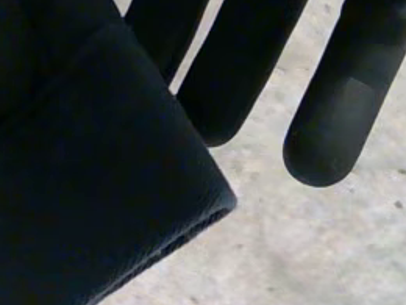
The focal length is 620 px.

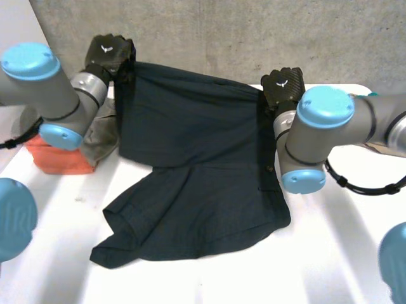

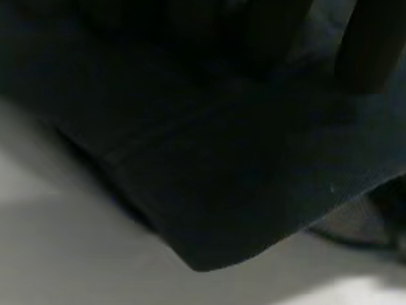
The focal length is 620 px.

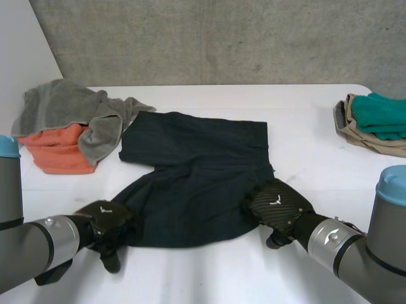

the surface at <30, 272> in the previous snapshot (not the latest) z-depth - 15.5 cm
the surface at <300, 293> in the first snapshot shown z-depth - 53.5 cm
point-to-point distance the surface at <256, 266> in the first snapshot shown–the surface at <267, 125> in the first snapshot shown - 12.0 cm
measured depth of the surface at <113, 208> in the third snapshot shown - 18.0 cm
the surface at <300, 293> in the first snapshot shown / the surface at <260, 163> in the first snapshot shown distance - 11.6 cm
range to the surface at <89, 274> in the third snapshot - 16.3 cm
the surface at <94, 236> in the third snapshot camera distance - 17.1 cm
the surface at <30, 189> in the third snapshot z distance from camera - 16.9 cm
